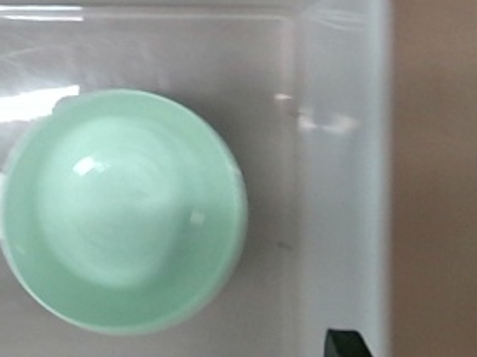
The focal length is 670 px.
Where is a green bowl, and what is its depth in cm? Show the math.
Position in the image: (124, 210)
Edges: (34, 124), (208, 298)
Apparent size = √((208 - 34)² + (298 - 124)²) = 246 px
Actual size ≈ 13.4 cm
Depth = focal length × actual size / apparent size = 670 × 13.4 / 246 = 36.5 cm
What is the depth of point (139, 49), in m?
0.378
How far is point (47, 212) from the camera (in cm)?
37.6
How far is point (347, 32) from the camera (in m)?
0.314
